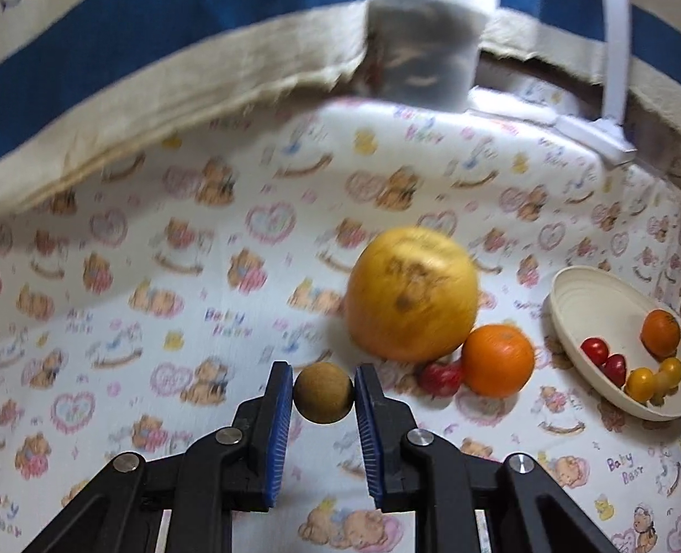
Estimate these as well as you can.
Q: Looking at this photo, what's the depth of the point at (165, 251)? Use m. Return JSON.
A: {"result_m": 0.239}
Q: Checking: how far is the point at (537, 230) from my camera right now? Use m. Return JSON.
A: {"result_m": 0.284}
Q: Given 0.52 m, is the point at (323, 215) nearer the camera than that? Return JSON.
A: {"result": true}
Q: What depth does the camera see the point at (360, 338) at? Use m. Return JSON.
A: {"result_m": 0.205}
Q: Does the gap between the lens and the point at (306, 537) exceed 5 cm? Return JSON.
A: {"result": true}
